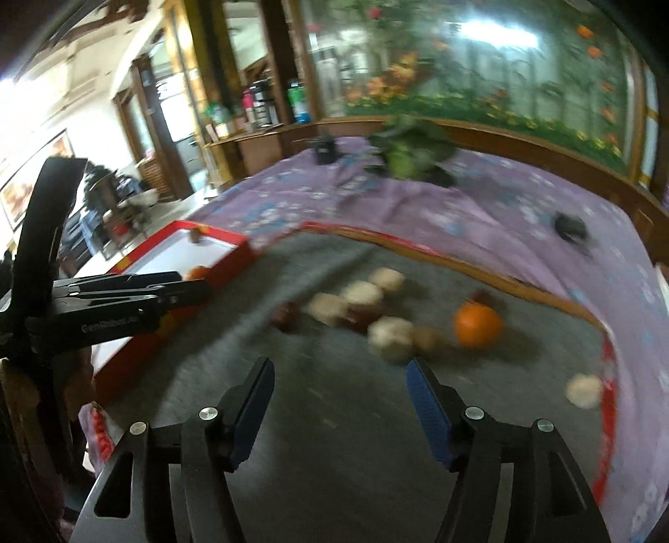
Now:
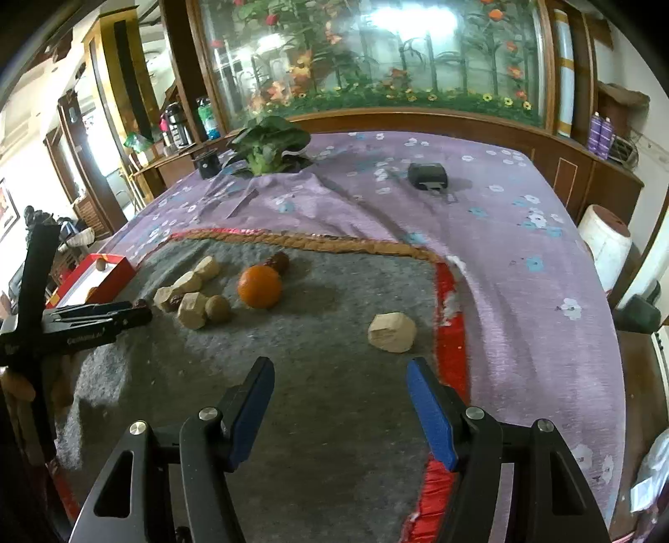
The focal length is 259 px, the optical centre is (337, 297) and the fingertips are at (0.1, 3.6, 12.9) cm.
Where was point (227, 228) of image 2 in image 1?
[396, 236]
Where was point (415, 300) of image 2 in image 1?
[589, 362]
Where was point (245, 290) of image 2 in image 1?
[471, 331]
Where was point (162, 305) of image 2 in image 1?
[329, 318]
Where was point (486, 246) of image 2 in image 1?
[621, 317]
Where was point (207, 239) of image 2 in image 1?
[370, 243]
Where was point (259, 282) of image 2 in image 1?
[488, 327]
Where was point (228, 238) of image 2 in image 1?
[402, 250]
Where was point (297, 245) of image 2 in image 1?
[491, 283]
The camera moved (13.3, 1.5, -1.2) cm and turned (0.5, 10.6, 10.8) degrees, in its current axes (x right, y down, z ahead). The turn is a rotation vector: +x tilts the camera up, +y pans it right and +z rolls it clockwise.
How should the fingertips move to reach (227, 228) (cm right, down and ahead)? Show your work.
Same point in image 1: (396, 236)
Lens distortion: too large to triangulate
Depth ≈ 29.2 cm
Right of the camera ≈ -13.7 cm
Down from the camera ≈ -8.6 cm
Offset = (right, down, depth) − fingertips = (-13.7, -8.6, 29.2) − (0.1, 3.6, 12.9) = (-13.8, -12.2, 16.3) cm
Between the fingers? no
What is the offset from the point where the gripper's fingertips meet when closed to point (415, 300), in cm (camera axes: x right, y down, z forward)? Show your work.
Same point in image 1: (589, 362)
Lens distortion: too large to triangulate
Depth ≈ 18.0 cm
Right of the camera ≈ 5.6 cm
Down from the camera ≈ 0.2 cm
Offset = (right, down, depth) − fingertips = (5.6, 0.2, 18.0) − (0.1, 3.6, 12.9) = (5.5, -3.4, 5.1) cm
Between the fingers? no
